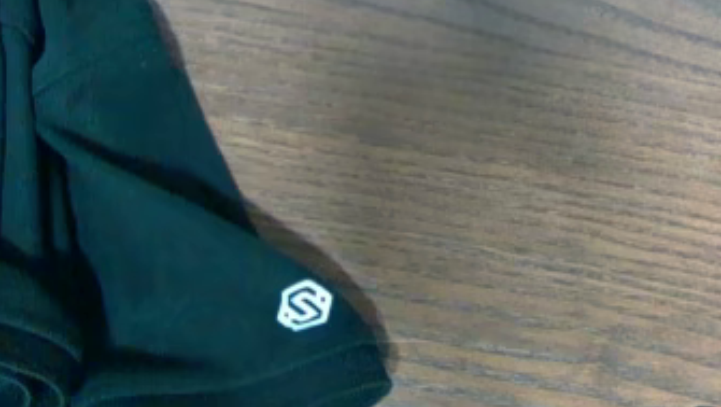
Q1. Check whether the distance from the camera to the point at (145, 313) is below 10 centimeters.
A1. No.

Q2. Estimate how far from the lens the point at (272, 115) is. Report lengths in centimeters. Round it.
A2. Approximately 28 centimeters.

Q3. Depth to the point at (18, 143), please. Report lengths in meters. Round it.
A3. Approximately 0.25 meters.

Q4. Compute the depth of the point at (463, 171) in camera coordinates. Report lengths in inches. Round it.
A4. Approximately 11 inches.

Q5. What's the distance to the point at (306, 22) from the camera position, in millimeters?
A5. Approximately 285 millimeters.

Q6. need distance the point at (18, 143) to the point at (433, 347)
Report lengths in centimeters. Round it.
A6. Approximately 16 centimeters.

